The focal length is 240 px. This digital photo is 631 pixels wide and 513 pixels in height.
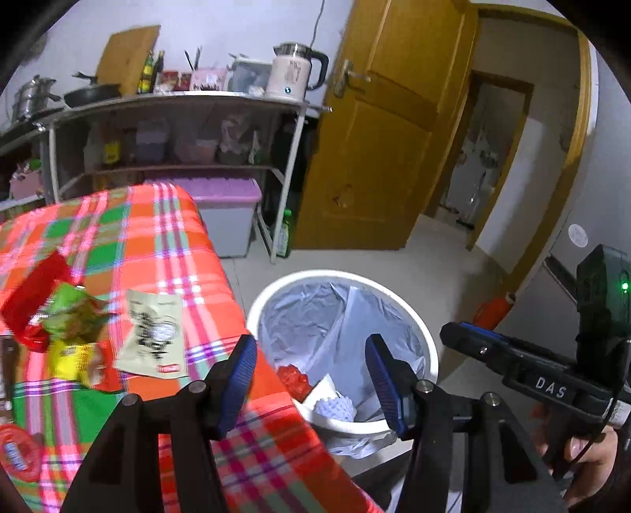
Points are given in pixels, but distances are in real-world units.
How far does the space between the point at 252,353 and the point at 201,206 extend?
89.9 cm

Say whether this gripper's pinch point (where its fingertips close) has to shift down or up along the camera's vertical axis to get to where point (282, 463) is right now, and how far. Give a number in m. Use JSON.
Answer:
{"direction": "down", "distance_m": 0.083}

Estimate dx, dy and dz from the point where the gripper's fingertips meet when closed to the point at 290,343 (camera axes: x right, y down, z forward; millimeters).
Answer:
(-41, 86, 288)

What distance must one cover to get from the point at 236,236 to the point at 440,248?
1.69m

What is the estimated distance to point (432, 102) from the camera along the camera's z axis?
927mm

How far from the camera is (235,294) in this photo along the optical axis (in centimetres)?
94.1

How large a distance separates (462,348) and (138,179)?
132.2 centimetres

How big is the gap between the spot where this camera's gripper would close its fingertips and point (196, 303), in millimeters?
127

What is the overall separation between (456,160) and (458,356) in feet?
7.85

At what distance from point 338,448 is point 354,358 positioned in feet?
0.63

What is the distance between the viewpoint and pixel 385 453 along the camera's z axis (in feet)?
1.78

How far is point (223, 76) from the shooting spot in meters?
0.66

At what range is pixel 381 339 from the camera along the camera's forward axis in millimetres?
108

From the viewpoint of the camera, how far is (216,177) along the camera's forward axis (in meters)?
1.01

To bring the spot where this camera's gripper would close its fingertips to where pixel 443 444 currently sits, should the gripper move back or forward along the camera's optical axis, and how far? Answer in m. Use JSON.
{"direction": "back", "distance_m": 0.083}

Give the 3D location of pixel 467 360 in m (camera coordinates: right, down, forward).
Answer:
(0.477, 0.261, 0.607)

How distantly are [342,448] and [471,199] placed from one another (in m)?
3.68

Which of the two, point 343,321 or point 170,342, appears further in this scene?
point 343,321

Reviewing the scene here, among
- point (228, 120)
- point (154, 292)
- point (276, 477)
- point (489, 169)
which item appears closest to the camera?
point (276, 477)

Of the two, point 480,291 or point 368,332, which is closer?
point 368,332

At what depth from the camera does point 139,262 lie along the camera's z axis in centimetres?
21.8

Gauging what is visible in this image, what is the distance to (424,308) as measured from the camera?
45.91 inches

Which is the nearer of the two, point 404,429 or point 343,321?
point 404,429

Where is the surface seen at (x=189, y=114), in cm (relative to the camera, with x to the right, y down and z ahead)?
(-61.3, -79.9, 88.6)

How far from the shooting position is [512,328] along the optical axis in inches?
17.97

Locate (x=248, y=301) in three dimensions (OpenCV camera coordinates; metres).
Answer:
(-0.254, 0.102, 0.930)

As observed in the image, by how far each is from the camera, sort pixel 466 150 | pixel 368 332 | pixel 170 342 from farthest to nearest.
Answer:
pixel 466 150 → pixel 368 332 → pixel 170 342
